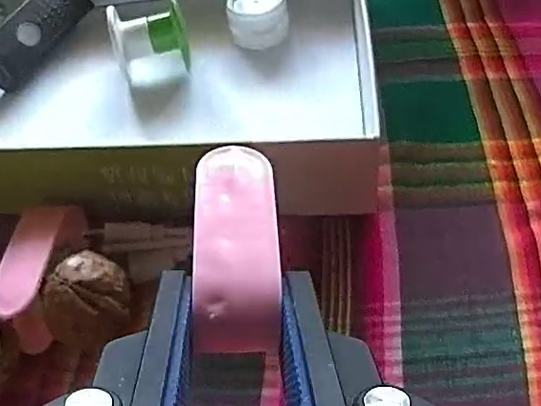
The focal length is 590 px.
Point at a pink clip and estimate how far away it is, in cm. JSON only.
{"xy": [236, 257], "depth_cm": 11.7}
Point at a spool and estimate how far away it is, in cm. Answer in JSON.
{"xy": [152, 46], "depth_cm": 24.7}
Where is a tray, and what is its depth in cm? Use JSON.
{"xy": [80, 175], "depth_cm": 19.0}
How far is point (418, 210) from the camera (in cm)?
19.0
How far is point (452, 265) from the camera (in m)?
0.17
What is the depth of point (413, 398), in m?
0.08
